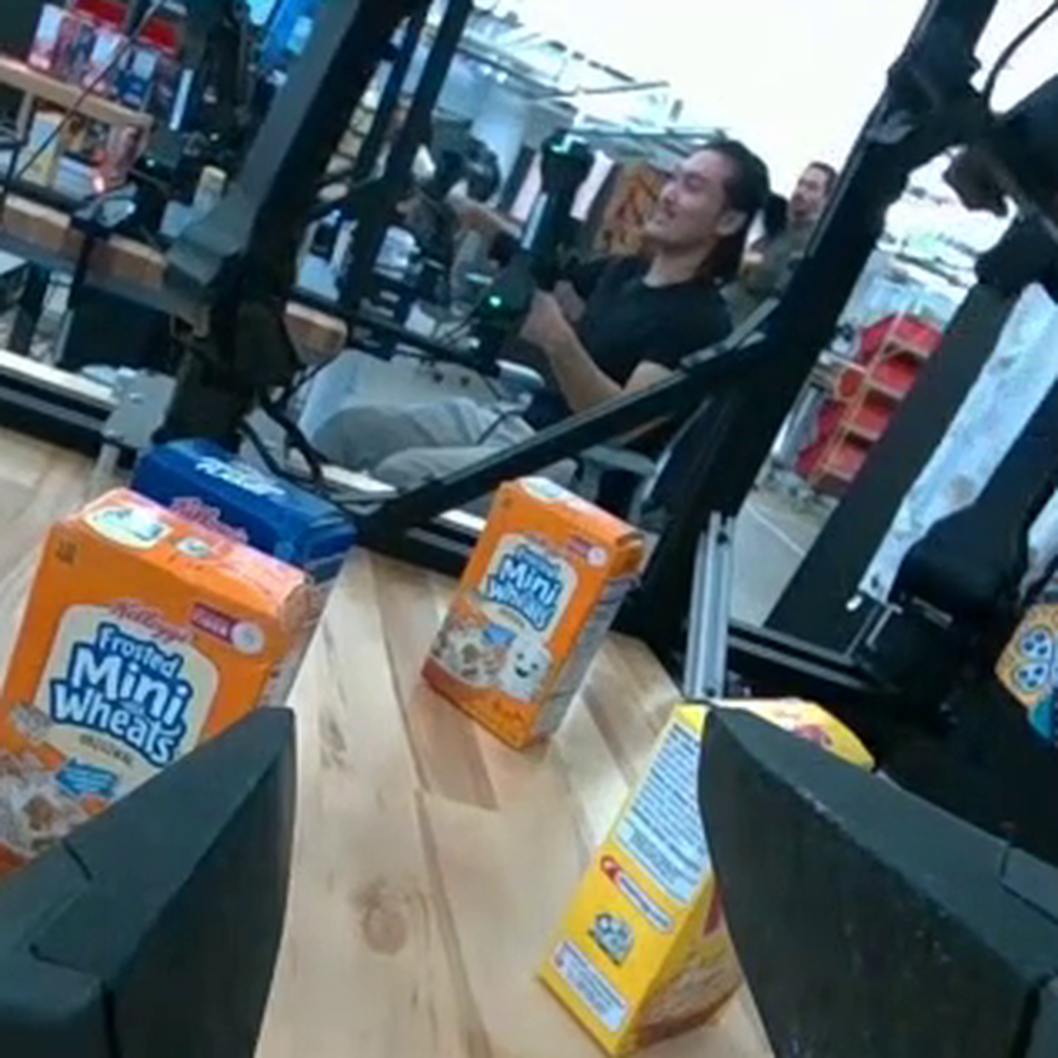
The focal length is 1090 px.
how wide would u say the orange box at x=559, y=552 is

Maybe 0.080 metres.

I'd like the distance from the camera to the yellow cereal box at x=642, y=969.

I'd say 0.370 metres.

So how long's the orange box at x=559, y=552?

Roughly 0.129 metres.

